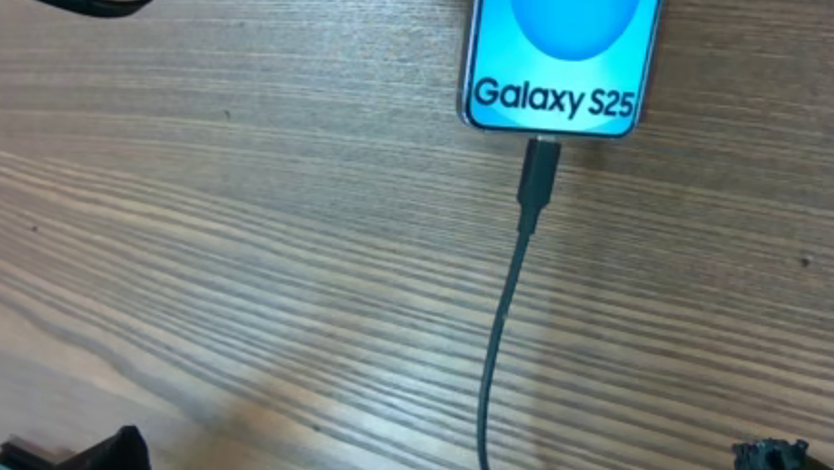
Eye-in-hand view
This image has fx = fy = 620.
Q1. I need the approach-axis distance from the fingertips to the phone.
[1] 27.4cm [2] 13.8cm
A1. 2

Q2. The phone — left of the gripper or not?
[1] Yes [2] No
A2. 2

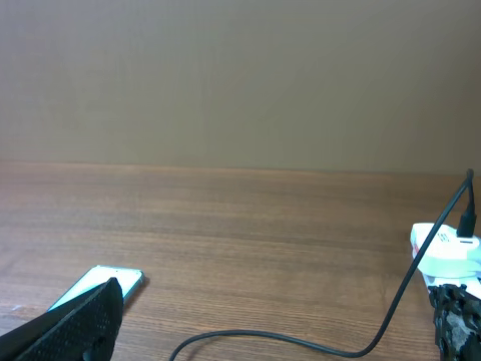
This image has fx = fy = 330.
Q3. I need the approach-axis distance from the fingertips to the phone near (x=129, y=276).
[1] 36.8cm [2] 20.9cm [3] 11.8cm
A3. 2

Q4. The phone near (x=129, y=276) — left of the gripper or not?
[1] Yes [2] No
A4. 1

